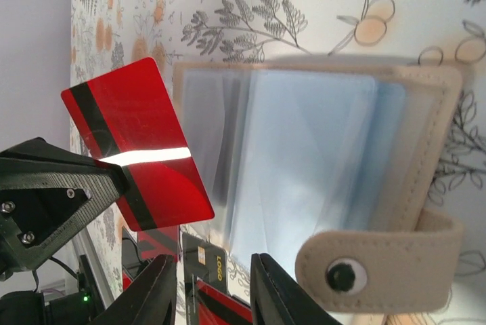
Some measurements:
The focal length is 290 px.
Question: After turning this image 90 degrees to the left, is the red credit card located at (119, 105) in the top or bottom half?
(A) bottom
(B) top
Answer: (A)

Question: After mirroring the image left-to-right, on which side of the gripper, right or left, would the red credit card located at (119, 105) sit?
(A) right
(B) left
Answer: (A)

